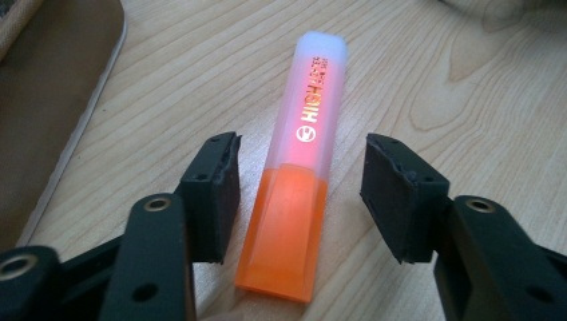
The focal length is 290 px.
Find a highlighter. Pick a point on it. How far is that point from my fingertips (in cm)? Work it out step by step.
Where the fingertips would meet: at (296, 148), depth: about 10.8 cm
Highlighter: at (280, 250), depth: about 8.9 cm
Forward = object depth - fingertip depth = 8.9 - 10.8 = -1.9 cm
Right of the fingertips: about -0.6 cm
Down from the fingertips: about 3.2 cm
Total distance = sqrt(forward^2 + right^2 + down^2) = sqrt((-1.9)^2 + (-0.6)^2 + 3.2^2) = 3.8 cm
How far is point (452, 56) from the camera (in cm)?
16.3
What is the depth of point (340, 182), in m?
0.118
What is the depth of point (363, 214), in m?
0.112
